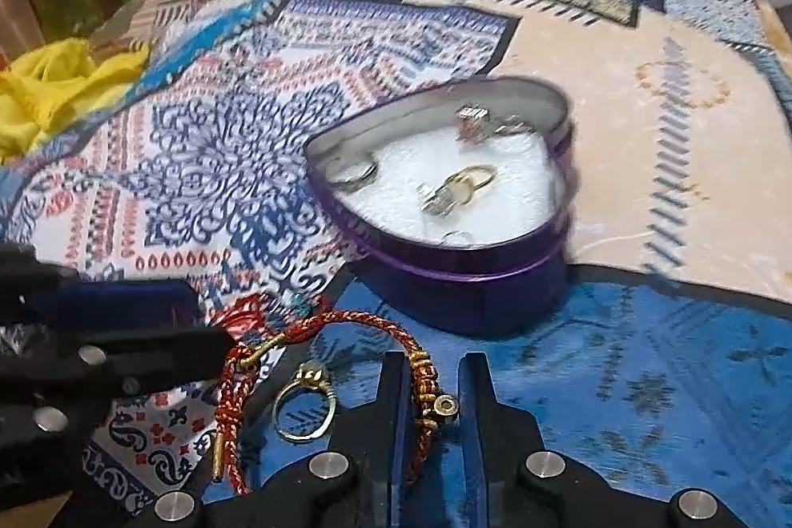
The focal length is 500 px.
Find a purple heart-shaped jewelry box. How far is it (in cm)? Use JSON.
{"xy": [470, 291], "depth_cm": 13.3}
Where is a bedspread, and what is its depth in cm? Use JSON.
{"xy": [759, 334], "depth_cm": 12.3}
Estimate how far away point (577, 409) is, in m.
0.124
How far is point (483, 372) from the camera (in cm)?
11.1
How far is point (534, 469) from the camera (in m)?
0.077
